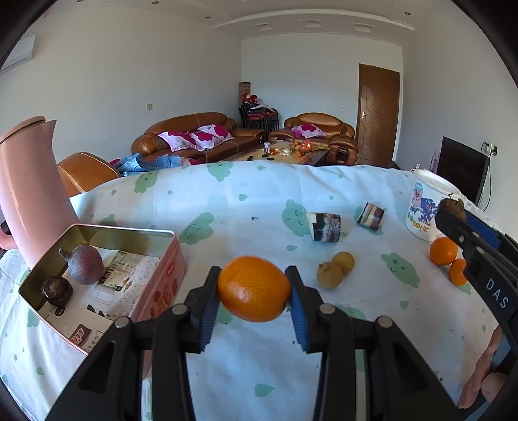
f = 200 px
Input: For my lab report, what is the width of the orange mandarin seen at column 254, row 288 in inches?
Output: Something like 1.5 in.
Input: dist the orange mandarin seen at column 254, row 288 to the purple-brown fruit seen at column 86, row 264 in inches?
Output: Roughly 7.9 in.
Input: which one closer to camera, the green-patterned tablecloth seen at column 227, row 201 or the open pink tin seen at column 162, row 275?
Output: The open pink tin is the nearer one.
